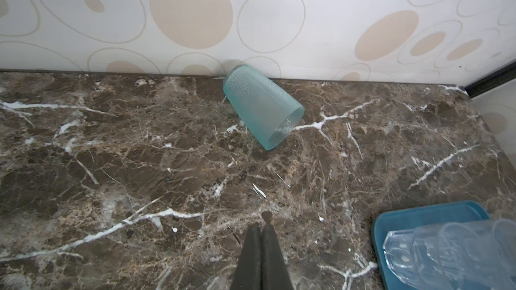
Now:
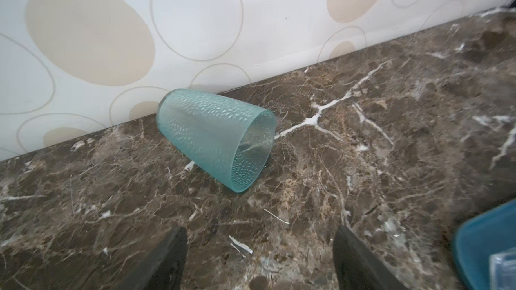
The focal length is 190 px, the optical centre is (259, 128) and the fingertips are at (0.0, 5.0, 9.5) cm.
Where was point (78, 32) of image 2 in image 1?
[183, 3]
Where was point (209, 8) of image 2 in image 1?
[279, 20]
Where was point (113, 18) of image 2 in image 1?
[213, 3]
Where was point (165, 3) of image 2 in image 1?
[254, 7]
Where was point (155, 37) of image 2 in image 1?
[233, 25]
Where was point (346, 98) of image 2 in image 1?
[344, 117]
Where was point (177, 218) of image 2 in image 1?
[220, 163]
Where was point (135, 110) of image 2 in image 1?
[189, 68]
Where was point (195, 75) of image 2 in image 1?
[245, 59]
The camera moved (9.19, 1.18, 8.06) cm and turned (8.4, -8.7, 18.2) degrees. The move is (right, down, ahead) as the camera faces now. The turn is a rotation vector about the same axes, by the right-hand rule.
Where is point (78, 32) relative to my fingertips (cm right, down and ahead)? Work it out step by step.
Match in image 1: (183, 3)
Lens distortion: small
Corrected for the turn = (183, 3) rotated by (-8.4, 8.7, -18.2) degrees = (192, 66)
Shift in x = 192 - 78 = 114 px
Pixels from centre = 192 - 259 = -67 px
Depth = (focal length * move right - pixels from centre * move ahead) / shift = (190 * 9.19 - (-67) * 8.06) / 114 = (1746.1 - (-540.02)) / 114 = 2286.12 / 114 = 20.1 cm
Right of the camera: about -19.3 cm
Down from the camera: about -9.5 cm
Offset = (right, down, depth) - fingertips = (-19.3, -9.5, 20.1) - (0.0, 5.0, 9.5) = (-19.3, -14.5, 10.6) cm
Would the fingertips close on that exact spot? no
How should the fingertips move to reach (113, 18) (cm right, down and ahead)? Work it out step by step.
Match in image 1: (213, 3)
Lens distortion: small
Corrected for the turn = (213, 3) rotated by (-8.4, 8.7, -18.2) degrees = (216, 56)
Shift in x = 216 - 113 = 103 px
Pixels from centre = 216 - 259 = -43 px
Depth = (focal length * move right - pixels from centre * move ahead) / shift = (190 * 9.19 - (-43) * 8.06) / 103 = (1746.1 - (-346.58)) / 103 = 2092.68 / 103 = 20.3 cm
Right of the camera: about -15.6 cm
Down from the camera: about -11.0 cm
Offset = (right, down, depth) - fingertips = (-15.6, -11.0, 20.3) - (0.0, 5.0, 9.5) = (-15.6, -16.0, 10.8) cm
Would the fingertips close on that exact spot? no
